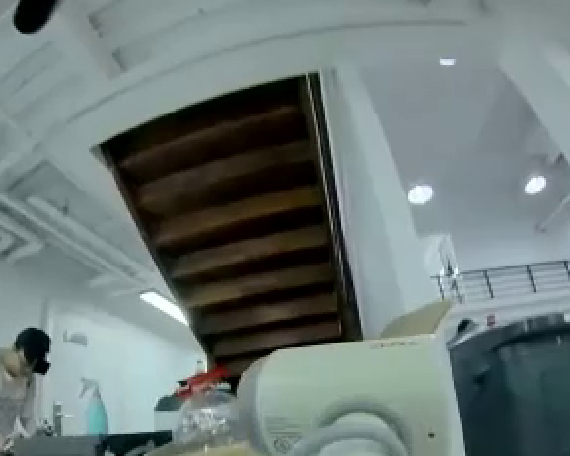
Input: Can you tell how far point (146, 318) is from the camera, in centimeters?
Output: About 379.3cm.
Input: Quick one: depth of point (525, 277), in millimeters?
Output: About 5851mm.
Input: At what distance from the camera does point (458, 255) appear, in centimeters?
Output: About 639.1cm.
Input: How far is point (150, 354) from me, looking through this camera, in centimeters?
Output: About 359.4cm.
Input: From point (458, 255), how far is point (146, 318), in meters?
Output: About 6.508m.
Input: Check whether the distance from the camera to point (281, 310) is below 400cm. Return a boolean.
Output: True
